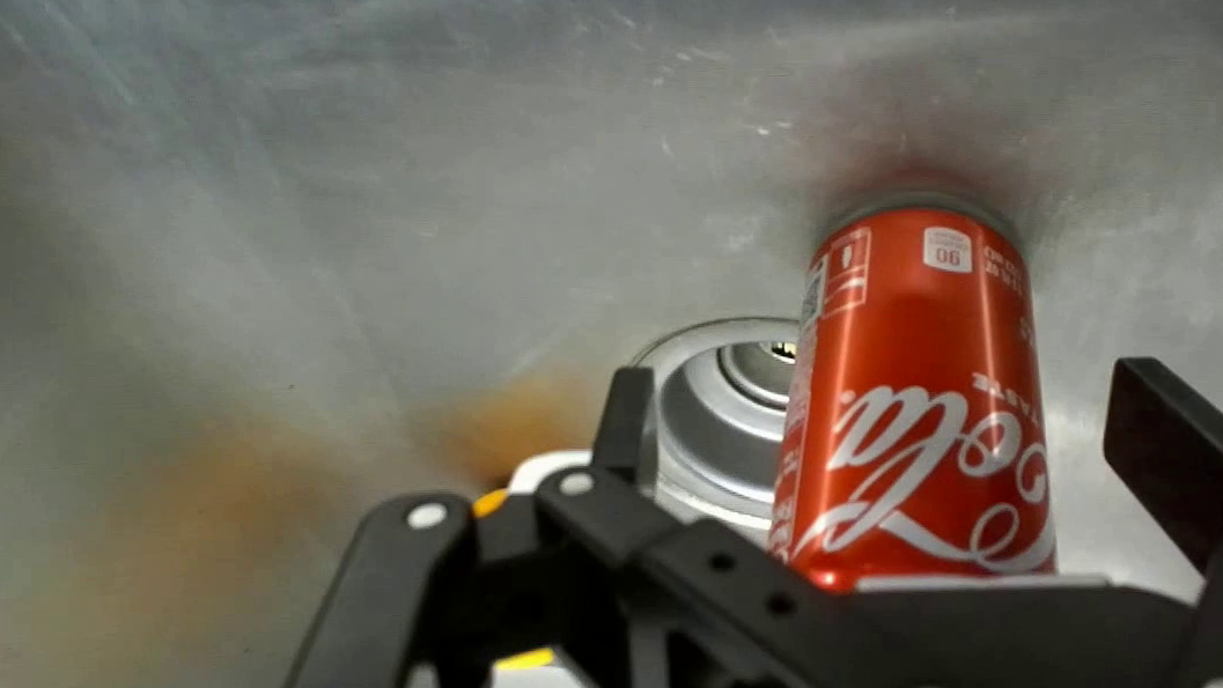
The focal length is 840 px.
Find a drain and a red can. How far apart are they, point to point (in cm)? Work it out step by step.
Drain: at (728, 420), depth ≈ 33.0 cm
Red can: at (920, 402), depth ≈ 16.6 cm
Gap in the image plane ≈ 4.6 cm
Depth gap = 33.0 - 16.6 = 16.4 cm
Straight-line distance = √(gap in the image plane² + depth gap²) = √(4.6² + 16.4²) = 17.0 cm
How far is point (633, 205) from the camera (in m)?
0.221
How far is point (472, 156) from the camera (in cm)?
21.6
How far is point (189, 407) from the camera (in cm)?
25.4
